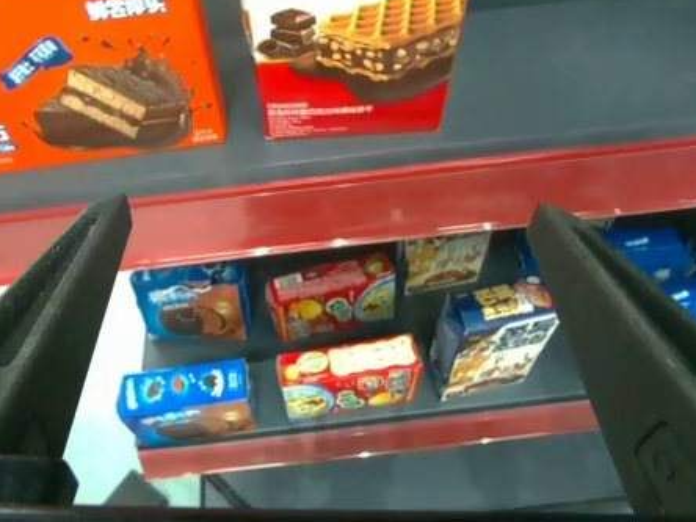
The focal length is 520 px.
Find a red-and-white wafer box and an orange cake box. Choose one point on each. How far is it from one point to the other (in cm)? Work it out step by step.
Red-and-white wafer box: at (351, 36), depth ≈ 23.1 cm
Orange cake box: at (21, 76), depth ≈ 23.7 cm
Difference across the image ≈ 15.3 cm
Depth difference = 23.7 − 23.1 = 0.6 cm
Straight-line distance = √(difference across the image² + depth difference²) = √(15.3² + 0.6²) = 15.3 cm
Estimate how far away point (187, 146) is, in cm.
27.8
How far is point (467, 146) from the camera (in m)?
0.27
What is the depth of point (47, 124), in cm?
25.7
